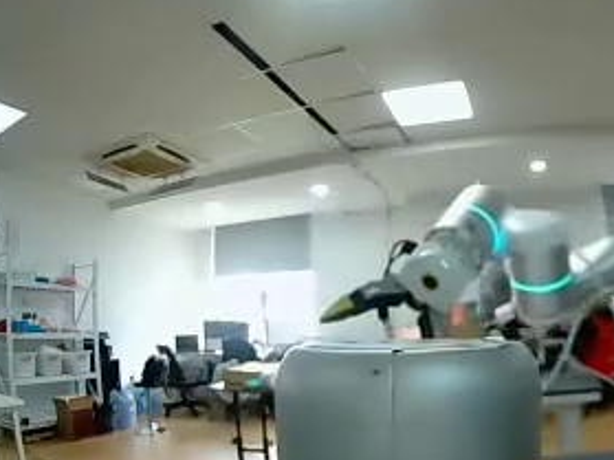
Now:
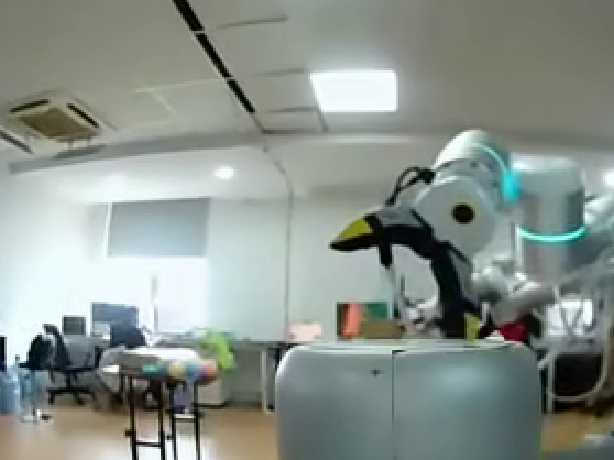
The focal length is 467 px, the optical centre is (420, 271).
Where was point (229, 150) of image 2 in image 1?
[320, 169]
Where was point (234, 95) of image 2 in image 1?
[314, 120]
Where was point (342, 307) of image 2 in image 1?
hidden
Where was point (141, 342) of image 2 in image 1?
[252, 355]
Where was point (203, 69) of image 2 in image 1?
[279, 101]
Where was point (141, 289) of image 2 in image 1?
[251, 304]
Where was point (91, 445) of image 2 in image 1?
[204, 453]
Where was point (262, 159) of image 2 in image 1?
[353, 174]
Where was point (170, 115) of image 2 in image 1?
[257, 144]
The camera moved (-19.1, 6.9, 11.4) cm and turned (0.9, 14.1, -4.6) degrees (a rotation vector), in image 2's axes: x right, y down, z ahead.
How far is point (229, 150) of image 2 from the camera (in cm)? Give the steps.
Same point in image 1: (320, 169)
Lens distortion: too large to triangulate
Depth by eye: about 385.8 cm
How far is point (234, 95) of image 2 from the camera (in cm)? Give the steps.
Same point in image 1: (314, 120)
Lens distortion: too large to triangulate
Depth by eye: about 310.4 cm
